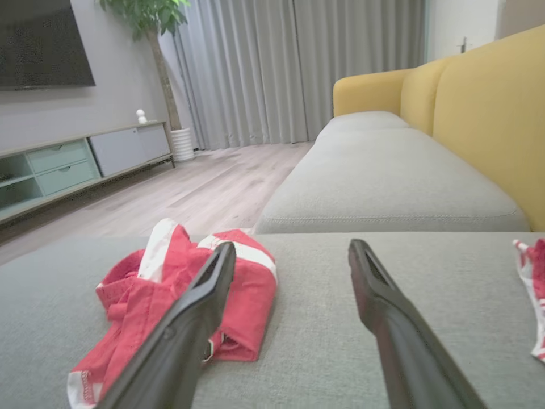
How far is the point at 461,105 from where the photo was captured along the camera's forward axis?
38.01 inches

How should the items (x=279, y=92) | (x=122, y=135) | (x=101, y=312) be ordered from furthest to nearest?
(x=279, y=92) > (x=122, y=135) > (x=101, y=312)

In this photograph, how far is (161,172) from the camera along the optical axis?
2.968 metres

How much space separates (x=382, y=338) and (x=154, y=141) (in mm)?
3097

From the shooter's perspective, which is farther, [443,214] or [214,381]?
[443,214]

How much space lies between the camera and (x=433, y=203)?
539 millimetres

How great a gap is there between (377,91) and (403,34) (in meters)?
1.112

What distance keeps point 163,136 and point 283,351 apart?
3089 mm

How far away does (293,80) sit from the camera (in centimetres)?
349.3

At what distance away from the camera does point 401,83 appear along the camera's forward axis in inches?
93.75

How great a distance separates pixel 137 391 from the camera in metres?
0.053

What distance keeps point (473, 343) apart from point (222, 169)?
2664mm

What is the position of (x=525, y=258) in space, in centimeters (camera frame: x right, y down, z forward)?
(24.5, 5.1, 24.9)

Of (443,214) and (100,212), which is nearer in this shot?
(443,214)

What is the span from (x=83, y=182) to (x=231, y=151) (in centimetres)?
182.8

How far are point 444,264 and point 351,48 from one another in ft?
11.535

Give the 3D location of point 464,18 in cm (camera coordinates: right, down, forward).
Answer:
(125.3, -121.7, 180.0)

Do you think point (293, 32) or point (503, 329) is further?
point (293, 32)

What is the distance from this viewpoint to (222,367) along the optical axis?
213 mm

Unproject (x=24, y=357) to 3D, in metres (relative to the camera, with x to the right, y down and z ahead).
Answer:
(-0.239, 0.147, 0.261)

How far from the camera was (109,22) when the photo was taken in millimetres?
2797

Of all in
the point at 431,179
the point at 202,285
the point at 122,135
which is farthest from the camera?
the point at 122,135

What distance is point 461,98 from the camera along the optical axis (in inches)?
38.24
